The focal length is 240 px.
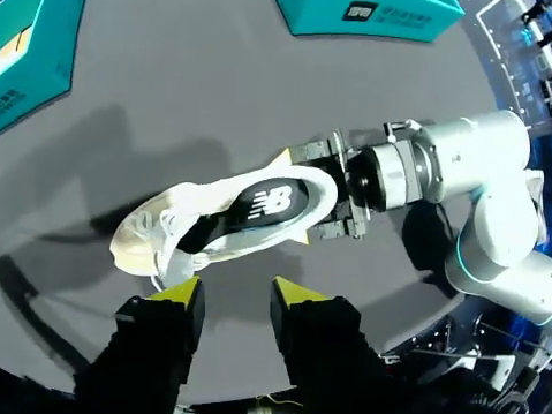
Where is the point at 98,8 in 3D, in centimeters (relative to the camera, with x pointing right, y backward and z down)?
(-35.7, -27.3, -41.2)

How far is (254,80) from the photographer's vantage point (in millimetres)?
335

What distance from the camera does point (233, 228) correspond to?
0.981 ft

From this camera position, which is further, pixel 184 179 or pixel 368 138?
pixel 368 138

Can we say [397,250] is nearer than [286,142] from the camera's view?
No

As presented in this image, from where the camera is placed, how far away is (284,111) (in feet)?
1.13

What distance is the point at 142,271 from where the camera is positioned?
264mm

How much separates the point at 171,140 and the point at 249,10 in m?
0.28

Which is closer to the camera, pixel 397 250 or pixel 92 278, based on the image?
pixel 92 278

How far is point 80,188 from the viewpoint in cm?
29.3

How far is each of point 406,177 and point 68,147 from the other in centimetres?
48.4

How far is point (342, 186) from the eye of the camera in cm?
29.8

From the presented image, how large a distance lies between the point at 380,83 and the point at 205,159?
0.33 m

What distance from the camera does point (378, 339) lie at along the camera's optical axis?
1.258 ft

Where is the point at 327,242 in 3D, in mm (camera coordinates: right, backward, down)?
(78, -360, 54)

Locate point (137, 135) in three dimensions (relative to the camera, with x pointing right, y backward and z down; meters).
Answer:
(-0.203, -0.308, -0.105)

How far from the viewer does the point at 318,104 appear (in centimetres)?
35.2

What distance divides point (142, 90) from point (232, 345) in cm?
42.7

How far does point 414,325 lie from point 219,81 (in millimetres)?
574

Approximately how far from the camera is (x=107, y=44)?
0.942 feet

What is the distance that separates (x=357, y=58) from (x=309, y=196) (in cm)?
28.1
